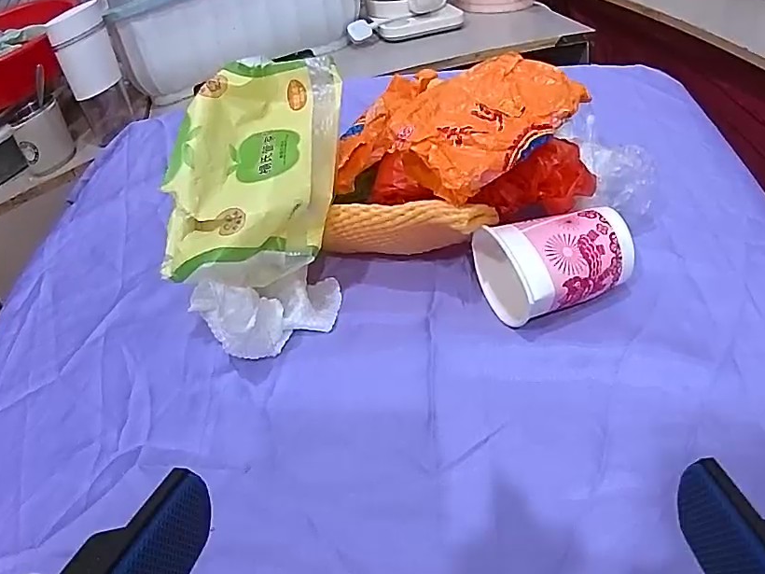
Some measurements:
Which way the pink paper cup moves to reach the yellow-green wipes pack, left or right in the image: left.
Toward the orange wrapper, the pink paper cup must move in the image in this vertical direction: up.
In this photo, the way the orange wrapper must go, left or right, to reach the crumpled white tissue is left.
